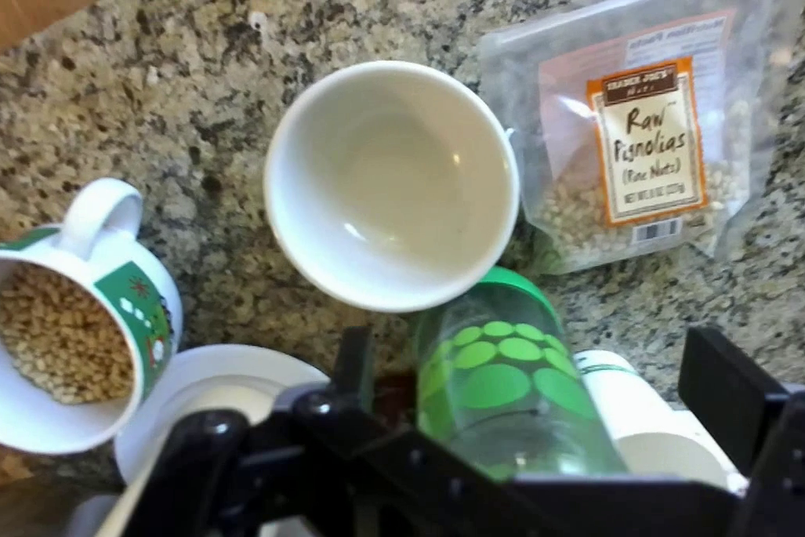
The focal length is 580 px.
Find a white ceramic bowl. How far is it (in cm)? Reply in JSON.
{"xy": [392, 187], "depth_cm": 34.9}
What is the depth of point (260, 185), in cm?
36.1
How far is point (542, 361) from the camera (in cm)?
25.1
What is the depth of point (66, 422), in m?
0.351
